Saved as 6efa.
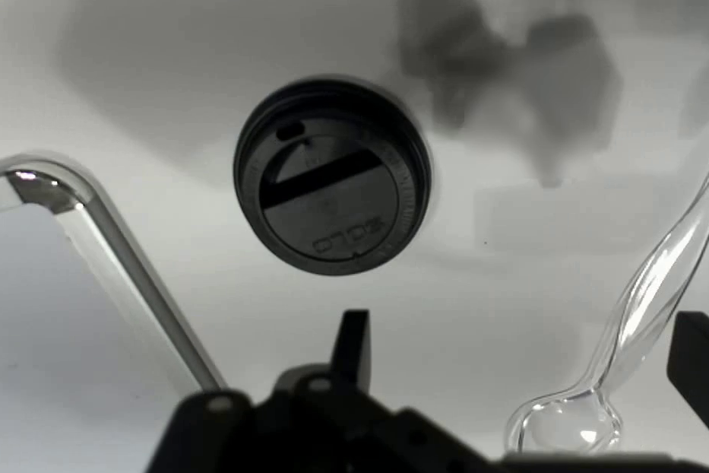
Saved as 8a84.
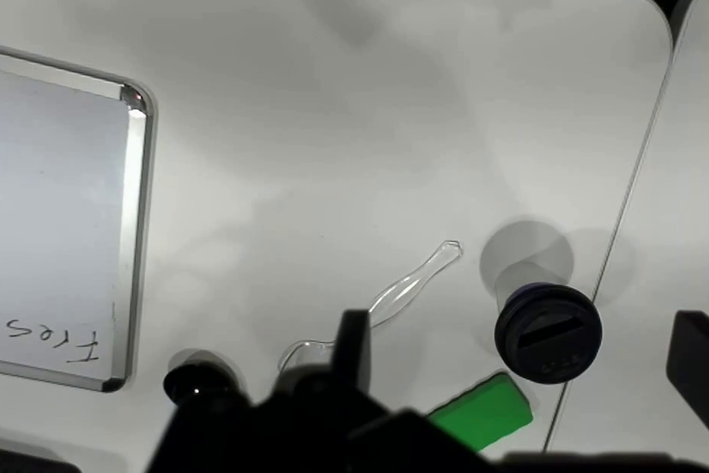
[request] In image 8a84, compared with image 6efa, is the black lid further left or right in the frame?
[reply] right
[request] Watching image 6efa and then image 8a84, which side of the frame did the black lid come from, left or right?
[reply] left
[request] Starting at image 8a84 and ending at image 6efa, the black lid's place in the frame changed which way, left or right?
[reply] left
